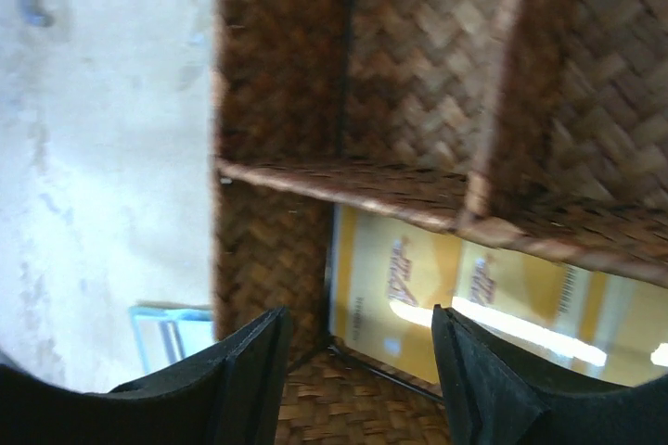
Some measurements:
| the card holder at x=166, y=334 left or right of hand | Left. |
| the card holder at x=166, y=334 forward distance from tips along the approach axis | 10.3cm. |
